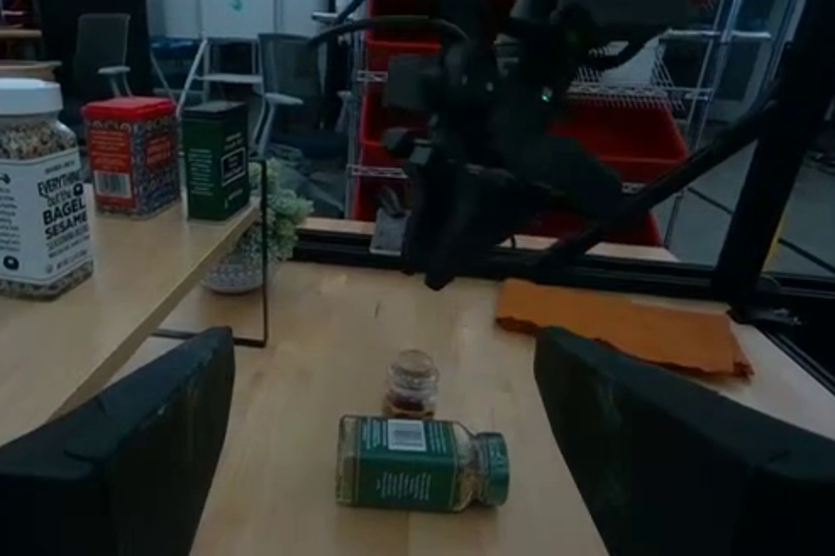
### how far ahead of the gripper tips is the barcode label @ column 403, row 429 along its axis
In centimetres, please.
Measured along the approach axis, the fingertips are short of the barcode label @ column 403, row 429 by 19.9 cm.

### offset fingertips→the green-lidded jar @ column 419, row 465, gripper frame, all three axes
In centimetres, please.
To land the fingertips on the green-lidded jar @ column 419, row 465, translate the gripper 3.9 cm right, 17.8 cm down and 17.3 cm forward.

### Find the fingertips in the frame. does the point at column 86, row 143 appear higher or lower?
The point at column 86, row 143 is higher in the frame.

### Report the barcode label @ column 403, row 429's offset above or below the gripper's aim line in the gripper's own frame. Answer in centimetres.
In the end effector's frame, the vertical correction needed to align with the barcode label @ column 403, row 429 is 17.2 cm down.

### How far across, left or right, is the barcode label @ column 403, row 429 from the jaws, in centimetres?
The side offset from the fingertips to the barcode label @ column 403, row 429 works out to 3.2 cm right.

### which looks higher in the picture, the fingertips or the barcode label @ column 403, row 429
The fingertips are higher in the picture.

